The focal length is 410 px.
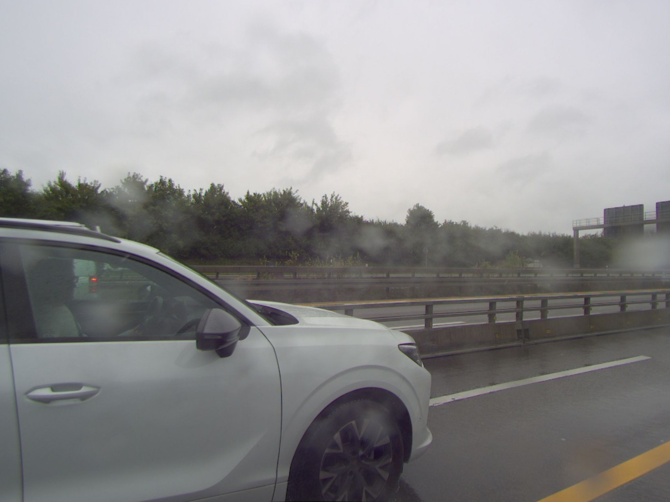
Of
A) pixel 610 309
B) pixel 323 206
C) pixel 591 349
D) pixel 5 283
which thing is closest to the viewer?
pixel 5 283

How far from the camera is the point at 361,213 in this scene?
47.2 meters

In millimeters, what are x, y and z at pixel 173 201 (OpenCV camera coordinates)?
(-14158, -4201, 35749)

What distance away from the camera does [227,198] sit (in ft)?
125

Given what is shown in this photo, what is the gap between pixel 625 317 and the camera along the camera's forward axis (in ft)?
31.3

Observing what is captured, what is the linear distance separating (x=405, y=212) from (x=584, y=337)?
1772 inches

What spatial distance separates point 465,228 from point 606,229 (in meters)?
22.5

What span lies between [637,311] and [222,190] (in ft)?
114

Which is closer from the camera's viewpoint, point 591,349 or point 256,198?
point 591,349

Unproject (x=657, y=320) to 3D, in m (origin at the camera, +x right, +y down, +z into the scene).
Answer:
(7.87, 1.63, 10.34)

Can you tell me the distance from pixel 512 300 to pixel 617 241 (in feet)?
266

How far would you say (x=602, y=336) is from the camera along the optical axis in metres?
8.62

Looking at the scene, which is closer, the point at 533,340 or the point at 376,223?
the point at 533,340

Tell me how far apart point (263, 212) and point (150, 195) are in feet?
34.0

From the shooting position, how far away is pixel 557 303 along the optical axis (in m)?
8.47

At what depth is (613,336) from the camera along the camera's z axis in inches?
350

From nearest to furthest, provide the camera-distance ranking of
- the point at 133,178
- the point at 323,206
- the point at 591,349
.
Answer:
the point at 591,349 < the point at 133,178 < the point at 323,206

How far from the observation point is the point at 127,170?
35335 millimetres

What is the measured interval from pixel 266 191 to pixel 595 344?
36132 millimetres

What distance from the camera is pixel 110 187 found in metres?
33.6

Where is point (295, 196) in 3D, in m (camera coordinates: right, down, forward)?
(-4.15, -5.42, 42.75)

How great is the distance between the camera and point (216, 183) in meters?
39.1

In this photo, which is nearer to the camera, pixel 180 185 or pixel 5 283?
pixel 5 283
